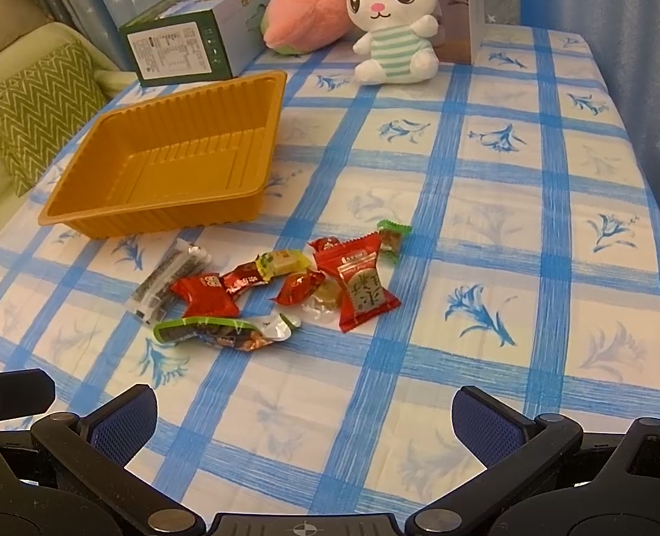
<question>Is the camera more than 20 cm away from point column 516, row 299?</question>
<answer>yes</answer>
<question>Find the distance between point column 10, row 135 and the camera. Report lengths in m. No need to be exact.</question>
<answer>around 1.08 m</answer>
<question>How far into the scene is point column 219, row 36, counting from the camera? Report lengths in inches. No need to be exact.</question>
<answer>around 24 in</answer>
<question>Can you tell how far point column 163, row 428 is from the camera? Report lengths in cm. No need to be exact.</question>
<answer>around 32 cm</answer>
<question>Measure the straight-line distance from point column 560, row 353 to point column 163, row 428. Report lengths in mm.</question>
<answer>around 307 mm</answer>
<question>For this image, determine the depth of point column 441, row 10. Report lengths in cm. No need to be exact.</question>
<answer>around 53 cm</answer>
